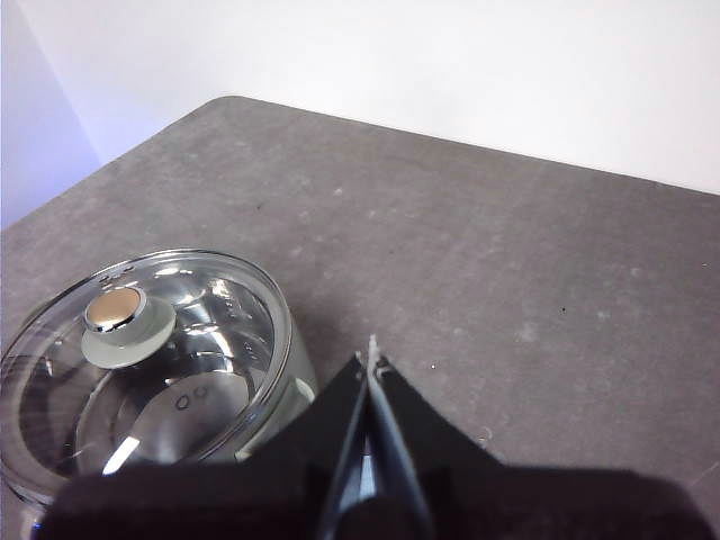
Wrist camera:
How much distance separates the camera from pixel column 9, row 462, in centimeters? 35.5 centimeters
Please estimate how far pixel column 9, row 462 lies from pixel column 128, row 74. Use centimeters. 107.7 centimeters
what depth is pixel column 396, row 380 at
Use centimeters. 11.2 centimeters
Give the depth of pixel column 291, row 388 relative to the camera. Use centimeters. 39.6 centimeters
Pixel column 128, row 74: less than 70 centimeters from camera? No
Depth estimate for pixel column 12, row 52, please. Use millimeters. 1196 millimeters
